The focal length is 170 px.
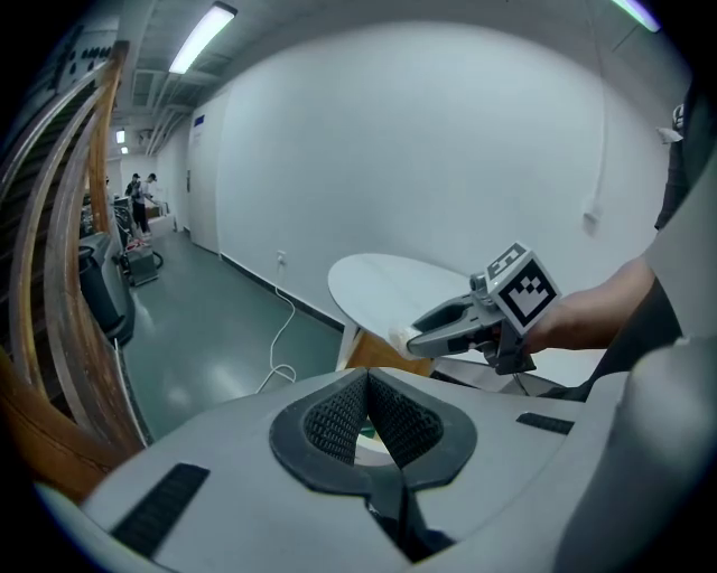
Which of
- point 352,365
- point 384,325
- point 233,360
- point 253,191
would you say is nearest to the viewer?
point 384,325

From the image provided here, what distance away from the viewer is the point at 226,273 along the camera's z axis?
159.6 cm

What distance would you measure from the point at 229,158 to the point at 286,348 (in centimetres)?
184.9

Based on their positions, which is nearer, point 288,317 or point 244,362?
point 244,362

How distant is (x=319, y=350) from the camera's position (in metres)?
1.101

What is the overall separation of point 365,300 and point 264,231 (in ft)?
4.229

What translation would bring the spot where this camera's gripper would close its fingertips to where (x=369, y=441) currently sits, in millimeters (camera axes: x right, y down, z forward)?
(1, 186, 96)

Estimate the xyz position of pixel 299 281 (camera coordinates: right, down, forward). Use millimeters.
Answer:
(-506, -36, 1300)

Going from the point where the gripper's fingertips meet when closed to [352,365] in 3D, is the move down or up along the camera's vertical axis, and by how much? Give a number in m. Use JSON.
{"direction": "down", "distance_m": 0.189}

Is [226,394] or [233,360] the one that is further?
[233,360]

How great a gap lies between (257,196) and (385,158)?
108.8cm

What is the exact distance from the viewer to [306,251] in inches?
45.42

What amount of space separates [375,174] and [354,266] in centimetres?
56.0

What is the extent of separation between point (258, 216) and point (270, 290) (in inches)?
26.77

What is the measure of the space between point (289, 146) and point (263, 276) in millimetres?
1148

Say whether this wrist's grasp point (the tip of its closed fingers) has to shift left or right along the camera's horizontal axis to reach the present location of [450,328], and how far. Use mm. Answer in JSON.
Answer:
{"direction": "right", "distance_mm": 104}

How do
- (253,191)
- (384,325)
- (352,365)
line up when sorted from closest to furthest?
(384,325) < (352,365) < (253,191)

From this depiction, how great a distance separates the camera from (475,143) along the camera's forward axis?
0.535 m

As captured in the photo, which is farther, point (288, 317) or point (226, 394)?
point (288, 317)

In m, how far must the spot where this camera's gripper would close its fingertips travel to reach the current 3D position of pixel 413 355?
0.140

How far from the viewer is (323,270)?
115.2 cm

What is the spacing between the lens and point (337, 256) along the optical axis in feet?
3.468

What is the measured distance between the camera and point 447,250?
77.7 centimetres

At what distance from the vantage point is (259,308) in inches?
51.16

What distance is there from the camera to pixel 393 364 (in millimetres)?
521

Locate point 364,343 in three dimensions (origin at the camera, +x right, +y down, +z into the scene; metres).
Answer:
(0.005, 0.193, 0.553)

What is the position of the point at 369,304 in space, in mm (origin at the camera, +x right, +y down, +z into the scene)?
(14, 45, 400)
